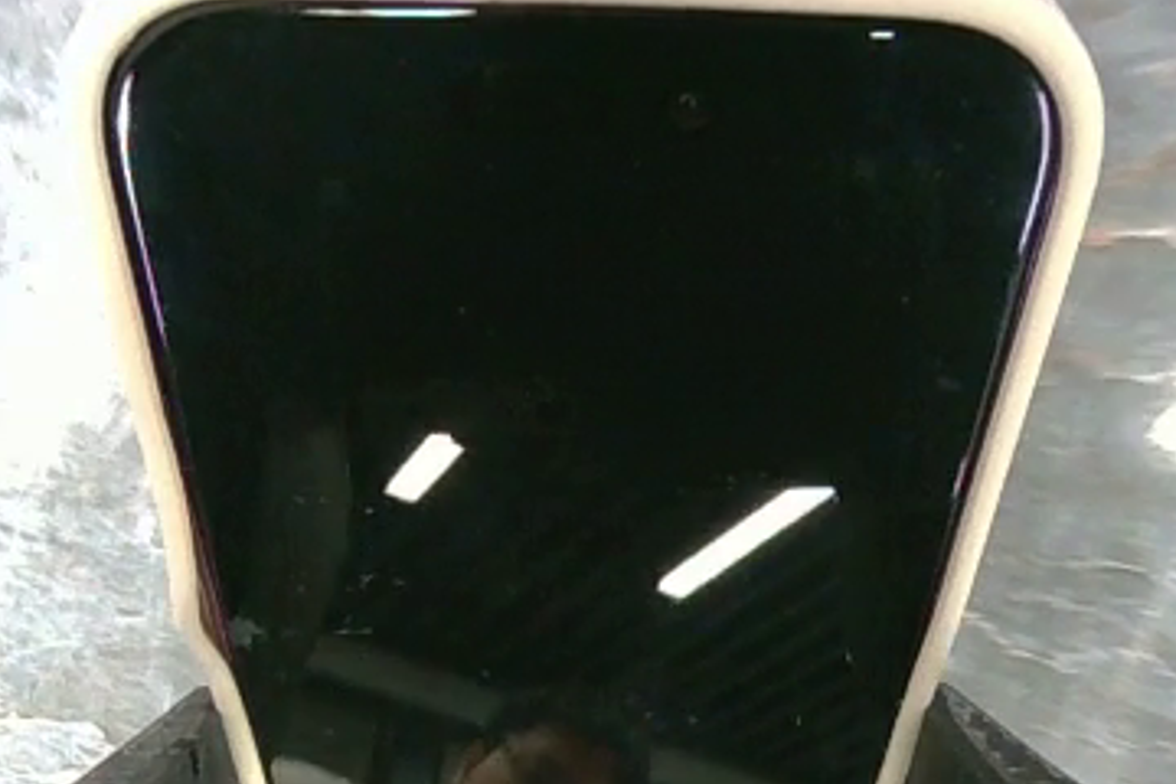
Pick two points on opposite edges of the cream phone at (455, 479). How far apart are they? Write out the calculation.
True size ≈ 7.4 cm
Opposite edges: (151, 471), (997, 496)
Size in pixels = √((997 - 151)² + (496 - 471)²) = 846 px
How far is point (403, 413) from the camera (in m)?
0.107
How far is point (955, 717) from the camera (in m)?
0.132
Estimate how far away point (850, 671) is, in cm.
12.7
